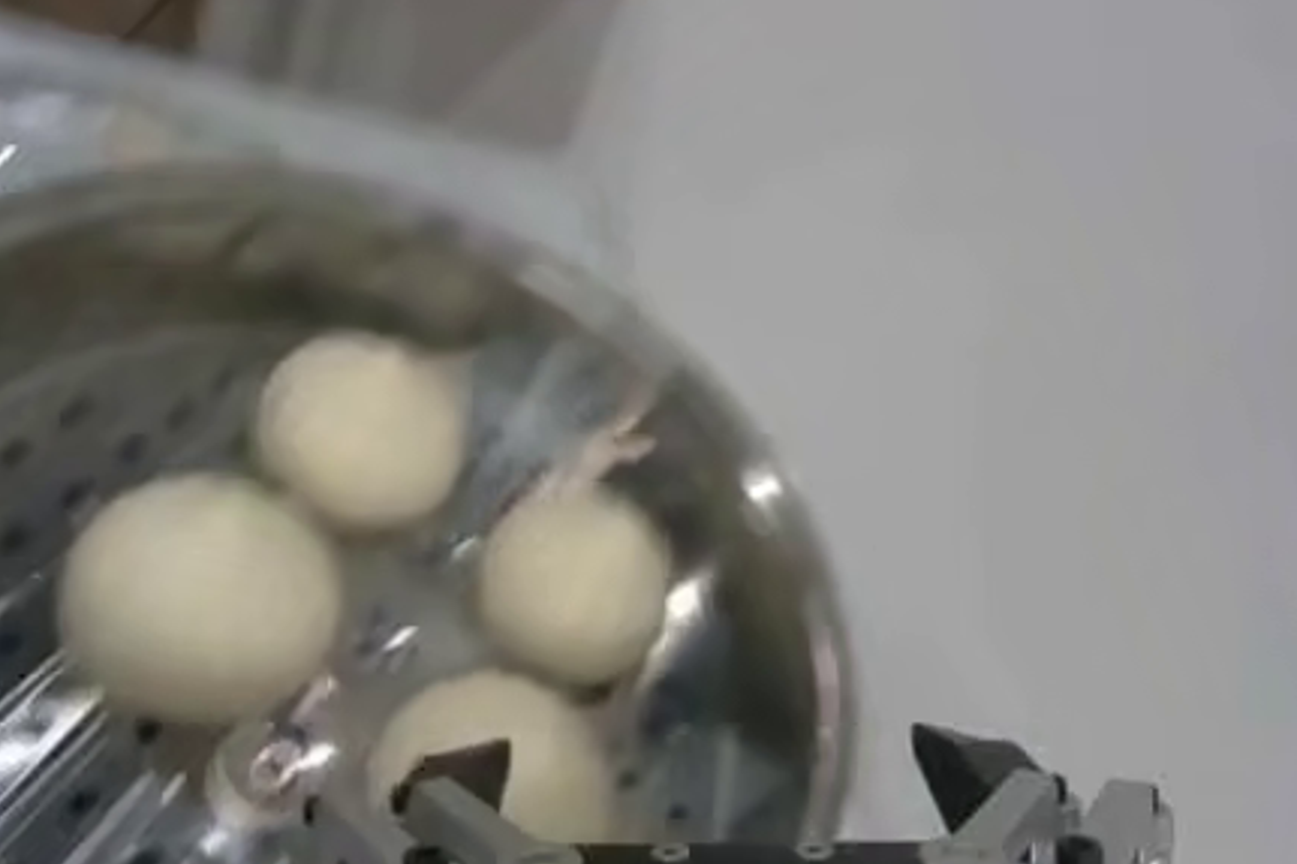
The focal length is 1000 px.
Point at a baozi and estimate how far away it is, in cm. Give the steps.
Location: (200, 591)
Opposite edges: (200, 474), (200, 724)
Span in the image = 724 - 474 = 250 px
Actual span: about 7.1 cm
Distance = focal length * actual span / span in the image = 1000 * 7.1 / 250 = 28.4 cm
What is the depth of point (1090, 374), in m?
0.496
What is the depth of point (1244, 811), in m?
0.435
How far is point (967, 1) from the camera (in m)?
0.555
